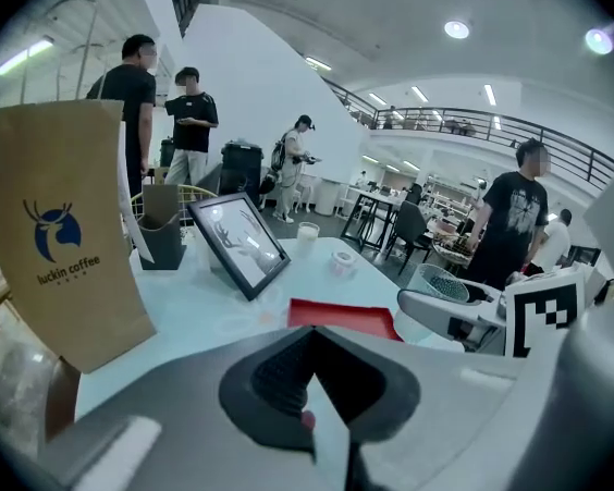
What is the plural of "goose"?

Geese

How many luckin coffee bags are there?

There is one luckin coffee bag.

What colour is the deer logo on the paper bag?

Blue

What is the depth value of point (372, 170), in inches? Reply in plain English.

Its depth is about 175.6 inches.

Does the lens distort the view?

Yes, the wide-angle lens visibly bends the scene, with dark corners.

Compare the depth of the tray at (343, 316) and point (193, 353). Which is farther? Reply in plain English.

The tray at (343, 316), I'd say.

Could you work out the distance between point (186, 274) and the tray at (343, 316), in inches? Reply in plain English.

It's about 12.1 inches.

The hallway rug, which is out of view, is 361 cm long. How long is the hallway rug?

361 cm

